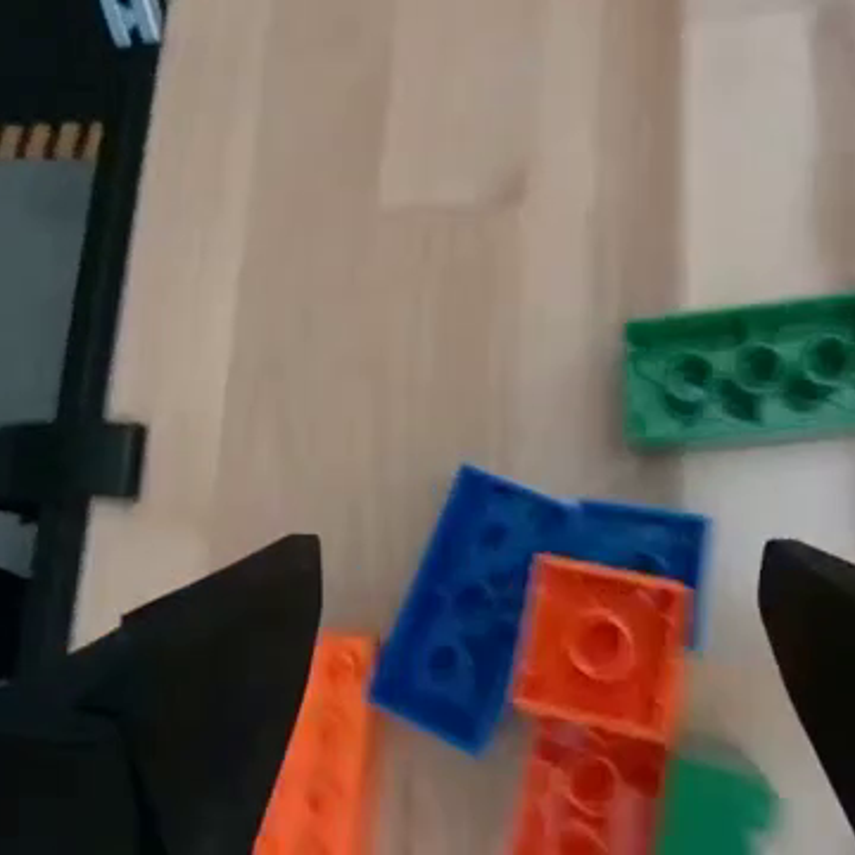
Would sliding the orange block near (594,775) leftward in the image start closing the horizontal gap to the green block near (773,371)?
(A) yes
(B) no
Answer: (B) no
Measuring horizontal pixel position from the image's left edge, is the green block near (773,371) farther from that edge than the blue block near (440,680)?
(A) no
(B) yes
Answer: (B) yes
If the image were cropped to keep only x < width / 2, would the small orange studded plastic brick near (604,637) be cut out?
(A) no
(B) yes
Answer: (B) yes
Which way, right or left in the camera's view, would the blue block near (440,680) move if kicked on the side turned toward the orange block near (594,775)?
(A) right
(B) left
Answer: (B) left
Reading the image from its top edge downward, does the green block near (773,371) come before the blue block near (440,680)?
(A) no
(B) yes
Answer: (B) yes
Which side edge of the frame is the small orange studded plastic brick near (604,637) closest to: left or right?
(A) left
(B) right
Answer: (B) right
